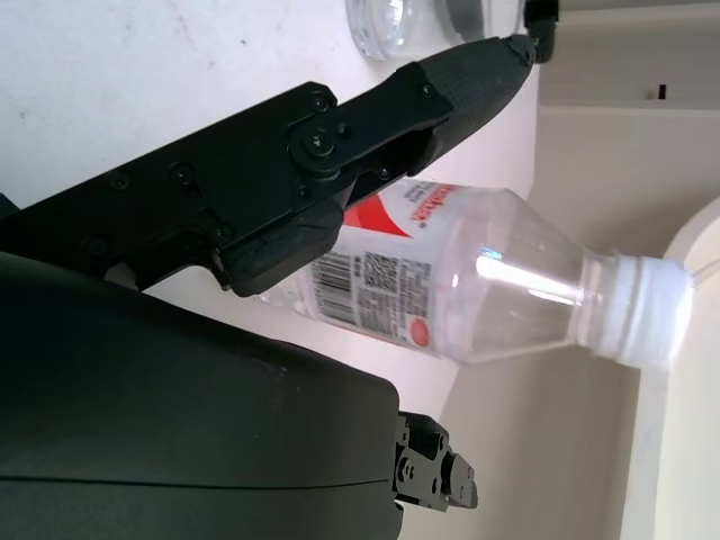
Between point (x=63, y=225) and point (x=380, y=120), the more distant from the lens is point (x=380, y=120).
The picture puts point (x=478, y=281) at a depth of 5.0 inches.
The distance from the camera to point (x=266, y=36) exceeds that to point (x=173, y=207) by 4.7 inches.
